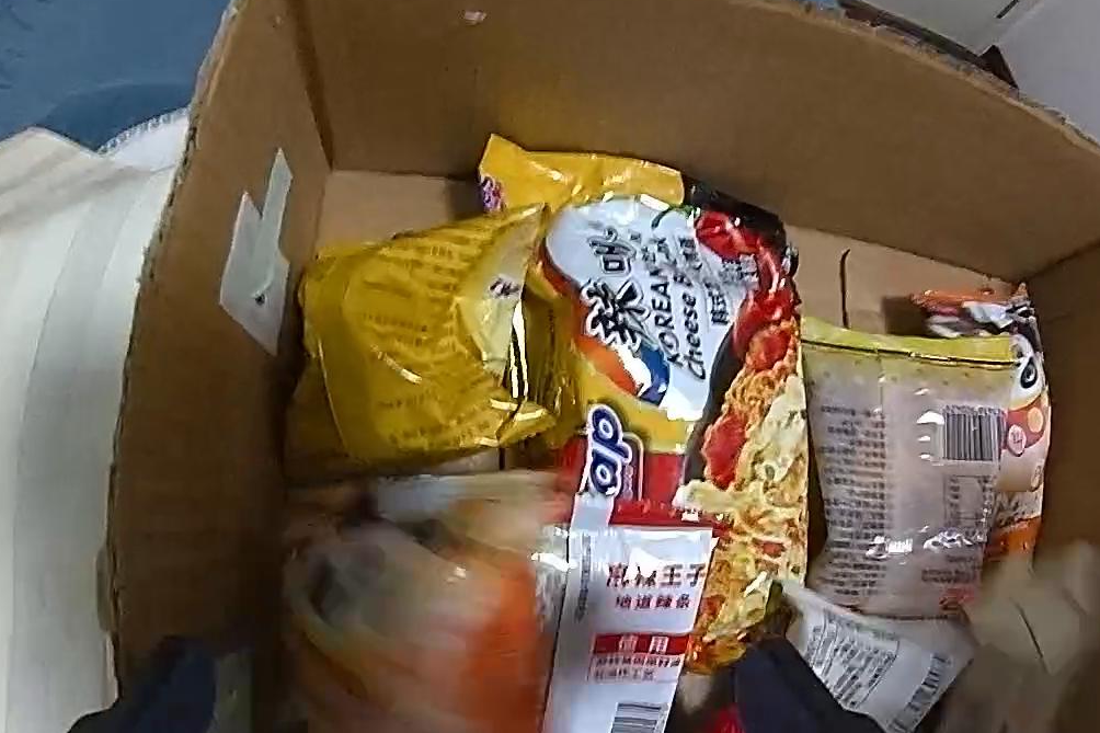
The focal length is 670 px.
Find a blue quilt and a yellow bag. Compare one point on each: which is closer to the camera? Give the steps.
Blue quilt: at (60, 22), depth ≈ 55.9 cm
Yellow bag: at (413, 373), depth ≈ 16.6 cm
Depths: 16.6 < 55.9
Answer: yellow bag
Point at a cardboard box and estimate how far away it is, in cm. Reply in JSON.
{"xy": [370, 66], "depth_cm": 15.4}
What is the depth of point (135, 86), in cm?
35.8
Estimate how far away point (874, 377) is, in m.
0.176
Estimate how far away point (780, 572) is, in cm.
17.5
